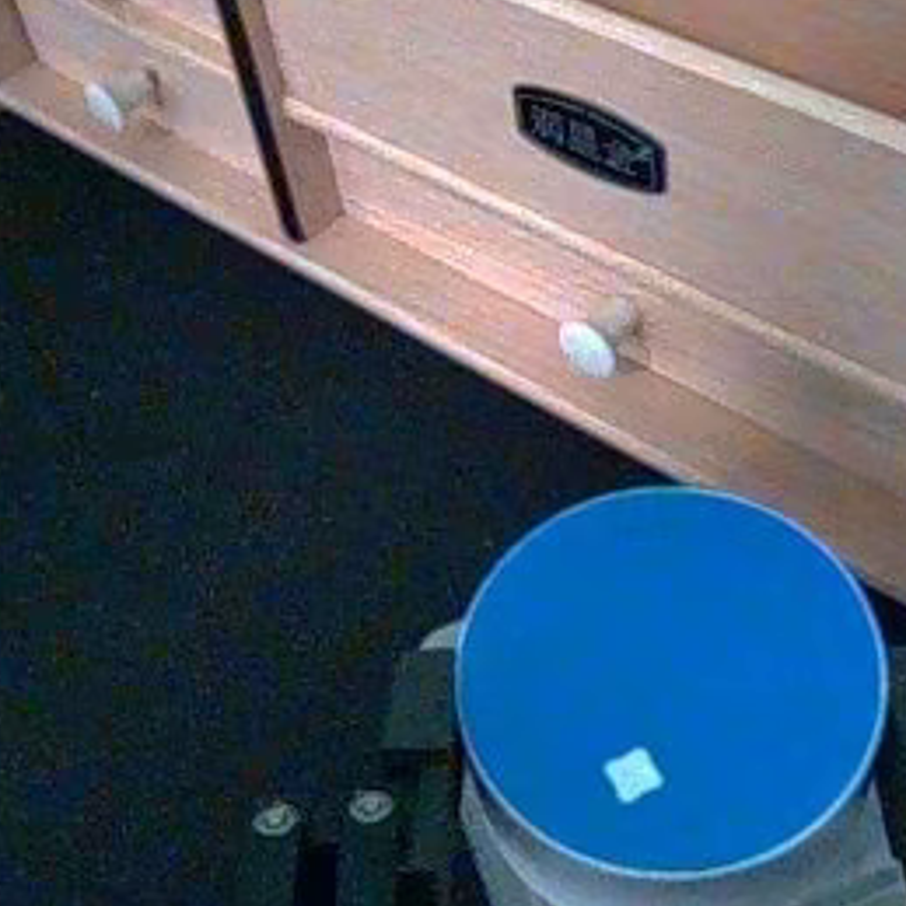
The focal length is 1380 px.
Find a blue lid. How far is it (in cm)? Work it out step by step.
Pixel: (673, 659)
Edges: (459, 683), (886, 683)
Span in the image = 886 - 459 = 427 px
True span ≈ 4.6 cm
Distance = focal length × true span / span in the image = 1380 × 4.6 / 427 = 14.9 cm
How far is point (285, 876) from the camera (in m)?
0.128
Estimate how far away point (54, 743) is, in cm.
22.7
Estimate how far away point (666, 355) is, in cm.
25.8
